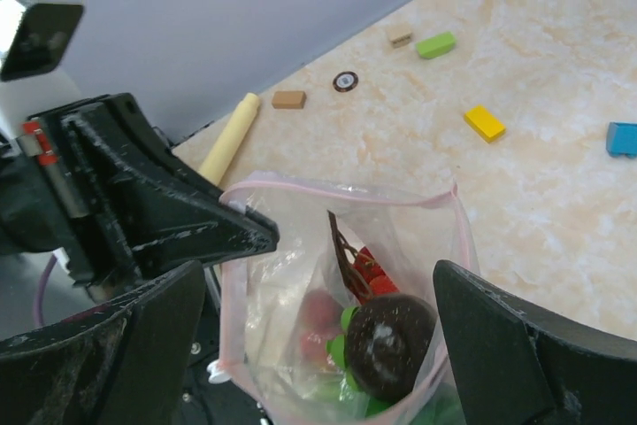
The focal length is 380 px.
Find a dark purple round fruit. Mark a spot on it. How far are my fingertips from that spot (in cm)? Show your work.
Where the fingertips would meet: pixel (319, 268), depth ≈ 14.9 cm
Dark purple round fruit: pixel (393, 323), depth ≈ 20.8 cm
Forward = object depth - fingertip depth = 20.8 - 14.9 = 5.9 cm
Right of the fingertips ≈ 3.9 cm
Down from the fingertips ≈ 3.9 cm
Distance = sqrt(forward^2 + right^2 + down^2) = sqrt(5.9^2 + 3.9^2 + 3.9^2) = 8.1 cm
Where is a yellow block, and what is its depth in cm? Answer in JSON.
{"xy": [484, 123], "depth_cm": 48.0}
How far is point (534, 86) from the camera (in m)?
0.50
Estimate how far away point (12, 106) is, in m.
0.17
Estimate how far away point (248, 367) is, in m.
0.23
